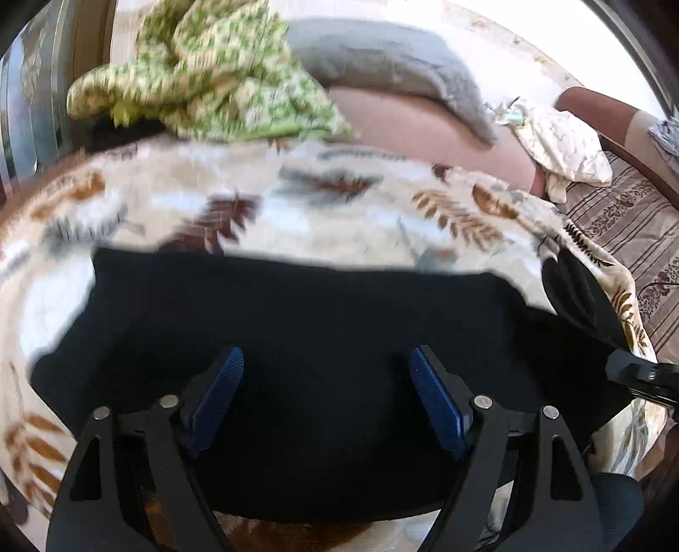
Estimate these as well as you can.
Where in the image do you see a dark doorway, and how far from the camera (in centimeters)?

This photo doesn't show any dark doorway.

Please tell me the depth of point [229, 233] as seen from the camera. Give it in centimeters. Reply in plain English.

From the lens, point [229, 233] is about 21.0 cm away.

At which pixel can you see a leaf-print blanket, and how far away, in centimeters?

[297, 204], 26.5 cm

